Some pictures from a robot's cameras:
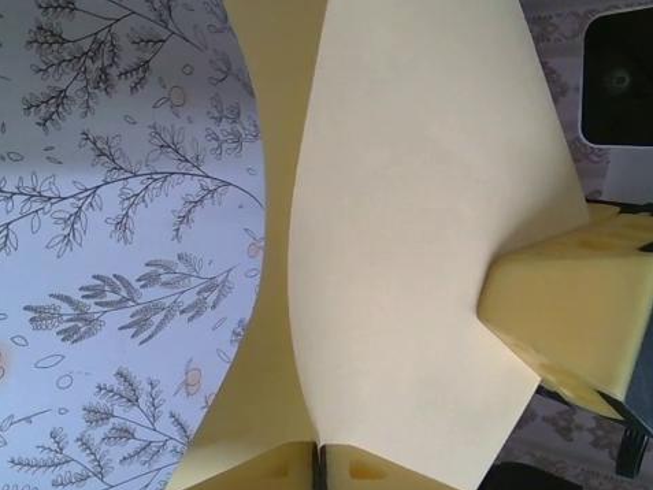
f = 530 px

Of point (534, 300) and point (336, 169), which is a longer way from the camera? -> point (534, 300)
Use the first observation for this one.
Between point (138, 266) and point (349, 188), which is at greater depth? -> point (138, 266)
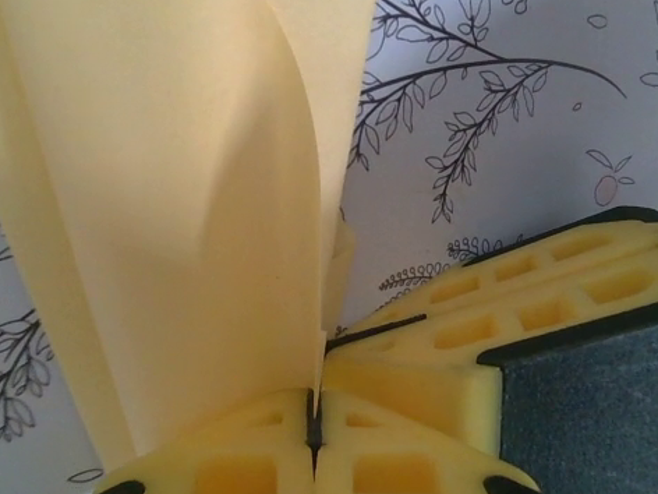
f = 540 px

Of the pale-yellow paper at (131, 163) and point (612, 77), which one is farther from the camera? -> point (612, 77)
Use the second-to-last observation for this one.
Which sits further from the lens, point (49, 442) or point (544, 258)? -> point (49, 442)
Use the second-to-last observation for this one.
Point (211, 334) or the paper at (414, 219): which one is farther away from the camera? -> point (211, 334)
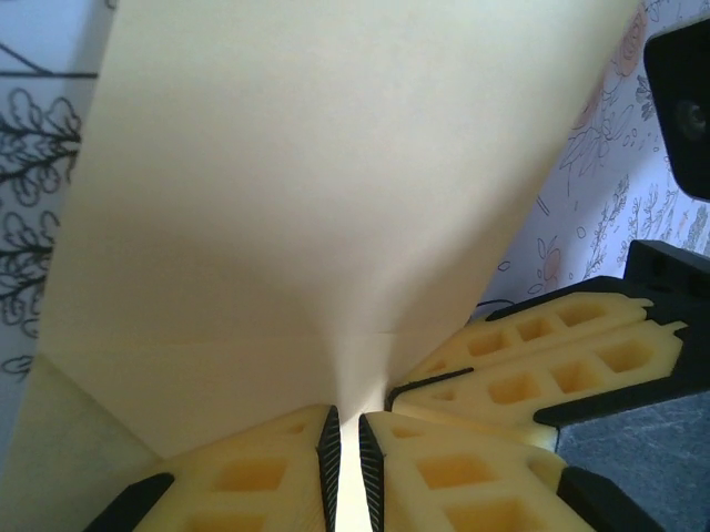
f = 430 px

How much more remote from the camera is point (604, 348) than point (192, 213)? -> around 3.0 cm
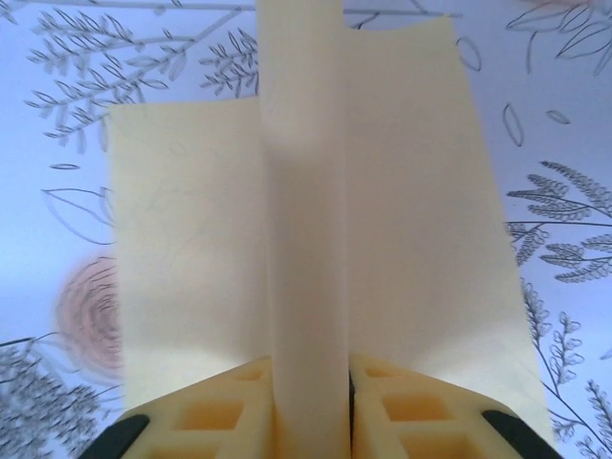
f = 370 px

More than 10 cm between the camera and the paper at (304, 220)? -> no
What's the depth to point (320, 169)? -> around 6.3 cm
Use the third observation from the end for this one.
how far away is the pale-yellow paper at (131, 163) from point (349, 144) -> around 3.8 cm
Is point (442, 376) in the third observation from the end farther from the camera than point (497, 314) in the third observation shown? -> no
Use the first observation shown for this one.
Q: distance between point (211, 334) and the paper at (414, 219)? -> around 18.6 cm
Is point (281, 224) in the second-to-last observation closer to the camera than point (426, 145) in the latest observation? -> yes
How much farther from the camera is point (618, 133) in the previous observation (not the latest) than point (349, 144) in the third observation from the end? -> 7.4 cm
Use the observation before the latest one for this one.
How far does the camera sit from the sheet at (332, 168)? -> around 7.7 cm
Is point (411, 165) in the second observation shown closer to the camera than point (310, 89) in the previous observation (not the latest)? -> no
